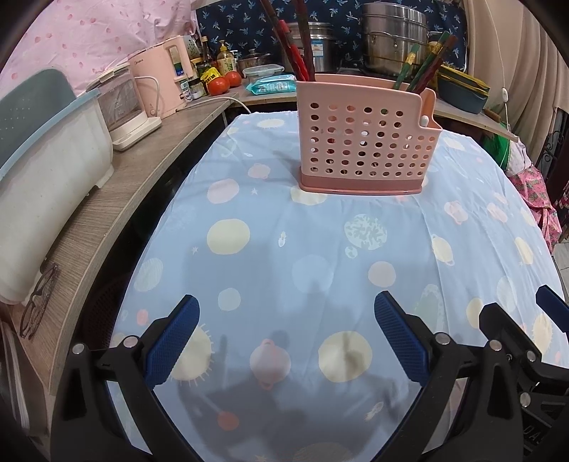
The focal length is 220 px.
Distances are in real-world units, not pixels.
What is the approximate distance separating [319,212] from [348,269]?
82mm

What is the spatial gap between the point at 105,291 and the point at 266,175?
49.4 centimetres

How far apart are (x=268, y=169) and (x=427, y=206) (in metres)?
0.237

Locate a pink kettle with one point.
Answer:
(160, 82)

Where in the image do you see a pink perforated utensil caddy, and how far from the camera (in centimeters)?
(366,137), 21.7 centimeters

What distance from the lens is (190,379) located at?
0.488ft

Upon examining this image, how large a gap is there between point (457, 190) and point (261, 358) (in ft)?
1.190

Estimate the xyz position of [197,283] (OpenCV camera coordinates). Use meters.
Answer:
(-0.092, 0.055, 0.213)

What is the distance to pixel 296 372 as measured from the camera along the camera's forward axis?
15.2 centimetres

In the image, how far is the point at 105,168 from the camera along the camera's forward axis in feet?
0.974

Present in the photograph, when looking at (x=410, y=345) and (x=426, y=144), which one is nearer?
(x=410, y=345)

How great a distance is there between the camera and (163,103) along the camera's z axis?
48.6cm

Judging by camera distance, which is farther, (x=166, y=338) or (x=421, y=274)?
(x=421, y=274)

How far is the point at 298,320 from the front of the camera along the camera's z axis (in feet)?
0.598

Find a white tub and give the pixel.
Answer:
(46, 178)

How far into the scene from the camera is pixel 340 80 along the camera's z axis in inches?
8.52

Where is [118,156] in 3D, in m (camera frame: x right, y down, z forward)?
(-0.396, -0.177, 0.387)

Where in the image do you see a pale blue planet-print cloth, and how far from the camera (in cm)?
[285,249], 23.1 cm

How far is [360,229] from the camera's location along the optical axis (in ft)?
0.785

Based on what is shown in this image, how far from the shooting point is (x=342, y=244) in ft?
0.750

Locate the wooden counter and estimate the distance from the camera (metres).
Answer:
(117, 199), 0.261 metres

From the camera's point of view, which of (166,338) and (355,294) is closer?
(166,338)
